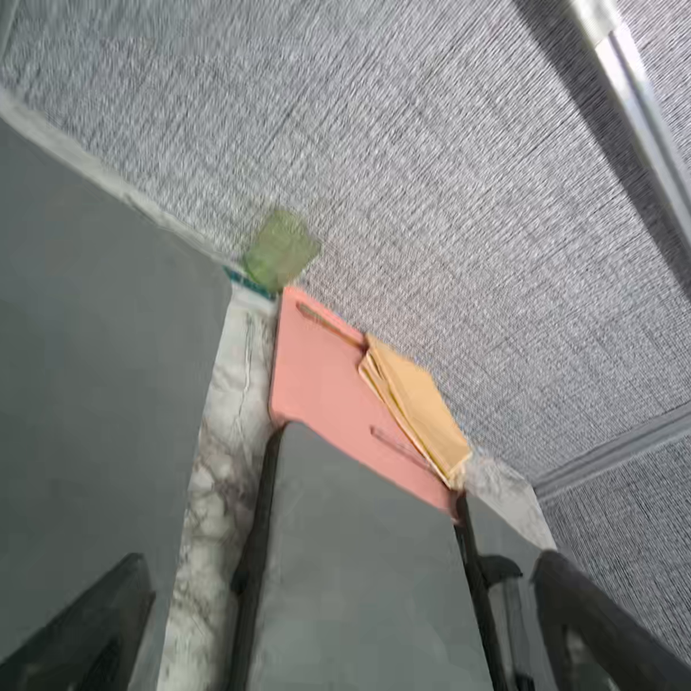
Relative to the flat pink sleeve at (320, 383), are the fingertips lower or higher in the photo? lower
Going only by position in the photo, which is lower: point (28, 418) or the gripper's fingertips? the gripper's fingertips
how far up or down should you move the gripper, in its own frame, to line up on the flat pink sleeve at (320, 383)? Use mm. 184 millimetres down
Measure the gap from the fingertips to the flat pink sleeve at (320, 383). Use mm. approximately 419 millimetres
